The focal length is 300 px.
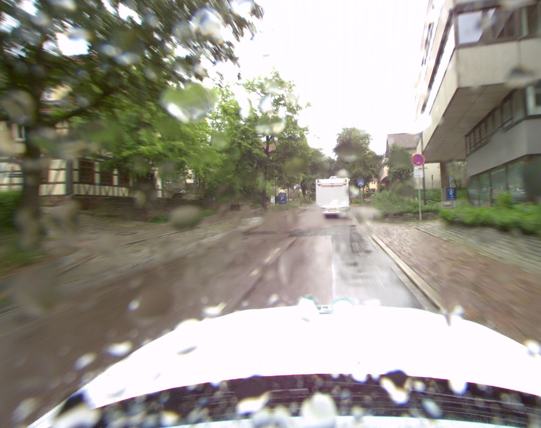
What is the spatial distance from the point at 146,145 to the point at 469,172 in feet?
66.9

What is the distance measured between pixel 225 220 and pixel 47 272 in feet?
45.2

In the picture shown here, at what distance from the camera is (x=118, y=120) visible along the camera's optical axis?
10959 millimetres

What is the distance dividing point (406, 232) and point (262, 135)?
17.5 m

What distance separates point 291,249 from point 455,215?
5396 millimetres

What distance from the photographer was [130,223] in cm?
1827

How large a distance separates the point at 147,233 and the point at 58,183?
360 inches

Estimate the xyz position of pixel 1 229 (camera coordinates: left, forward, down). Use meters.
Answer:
(8.83, 11.97, 0.42)

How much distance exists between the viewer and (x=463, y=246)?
22.9 feet

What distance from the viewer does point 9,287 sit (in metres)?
6.20

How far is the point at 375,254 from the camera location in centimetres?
729

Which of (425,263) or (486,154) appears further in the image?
(486,154)

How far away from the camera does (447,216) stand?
372 inches

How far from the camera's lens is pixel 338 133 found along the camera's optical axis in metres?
46.6

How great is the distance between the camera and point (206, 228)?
16.3 meters

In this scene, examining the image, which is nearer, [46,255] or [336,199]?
[46,255]

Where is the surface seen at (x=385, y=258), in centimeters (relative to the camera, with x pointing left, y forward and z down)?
(-273, 675, 104)

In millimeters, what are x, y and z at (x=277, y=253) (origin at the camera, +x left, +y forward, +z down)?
(-257, 8193, 1023)

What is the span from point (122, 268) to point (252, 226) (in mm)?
9287

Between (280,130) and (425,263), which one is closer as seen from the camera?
(425,263)

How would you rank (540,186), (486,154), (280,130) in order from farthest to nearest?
1. (280,130)
2. (486,154)
3. (540,186)

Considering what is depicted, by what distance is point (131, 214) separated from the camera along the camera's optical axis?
19074 millimetres

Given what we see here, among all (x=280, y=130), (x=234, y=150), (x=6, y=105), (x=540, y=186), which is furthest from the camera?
(x=280, y=130)
